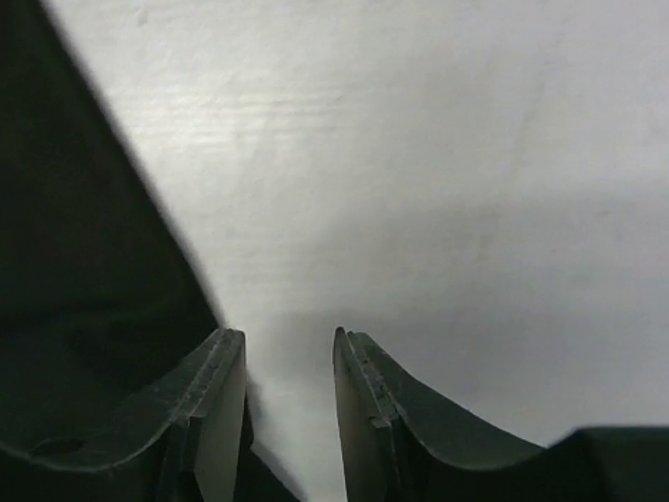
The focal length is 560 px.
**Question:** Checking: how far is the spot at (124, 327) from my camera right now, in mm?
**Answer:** 185

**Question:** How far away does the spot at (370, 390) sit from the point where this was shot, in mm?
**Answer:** 97

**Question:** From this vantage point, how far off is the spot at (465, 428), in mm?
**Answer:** 80

